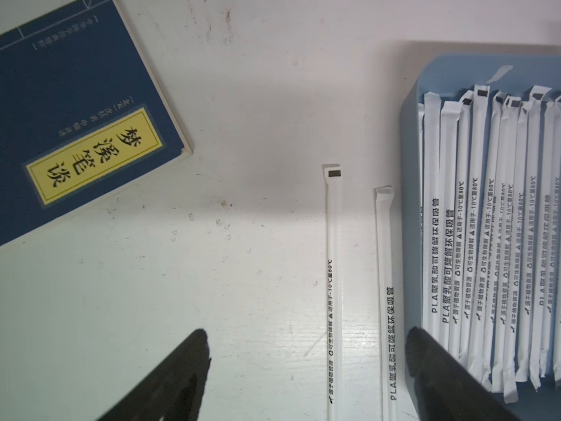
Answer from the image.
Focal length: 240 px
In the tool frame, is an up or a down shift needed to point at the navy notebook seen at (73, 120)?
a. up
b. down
a. up
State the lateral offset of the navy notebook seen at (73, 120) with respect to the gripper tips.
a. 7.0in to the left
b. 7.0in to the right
a. 7.0in to the left
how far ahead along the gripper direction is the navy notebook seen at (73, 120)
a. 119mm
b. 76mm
a. 119mm
